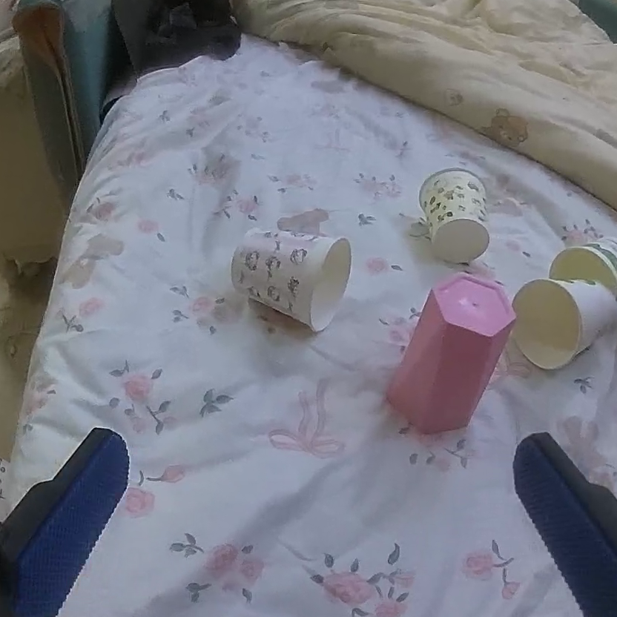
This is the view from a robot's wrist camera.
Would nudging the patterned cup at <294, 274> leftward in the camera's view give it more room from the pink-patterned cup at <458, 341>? Yes
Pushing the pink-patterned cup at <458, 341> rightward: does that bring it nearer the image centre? No
